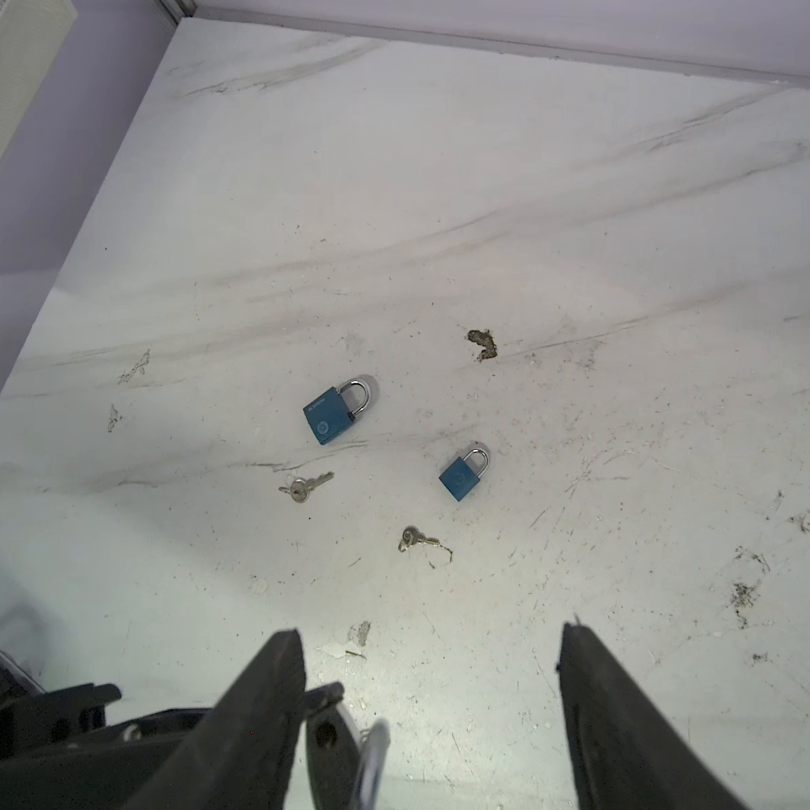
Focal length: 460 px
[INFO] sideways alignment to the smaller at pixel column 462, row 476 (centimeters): 3.2 right
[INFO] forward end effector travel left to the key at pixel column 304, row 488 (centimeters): 26.8
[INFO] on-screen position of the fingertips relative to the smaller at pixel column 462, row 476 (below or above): below
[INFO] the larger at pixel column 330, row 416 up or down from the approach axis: down
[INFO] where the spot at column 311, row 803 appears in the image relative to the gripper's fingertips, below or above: below
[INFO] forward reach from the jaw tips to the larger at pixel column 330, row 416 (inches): 11.4
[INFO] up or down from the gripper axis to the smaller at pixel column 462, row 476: down
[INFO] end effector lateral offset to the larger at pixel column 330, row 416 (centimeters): 8.1 left
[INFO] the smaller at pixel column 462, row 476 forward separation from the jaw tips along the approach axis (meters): 0.236
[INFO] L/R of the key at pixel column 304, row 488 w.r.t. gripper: left
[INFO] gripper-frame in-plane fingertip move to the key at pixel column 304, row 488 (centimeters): 10.5 left, then 16.8 down
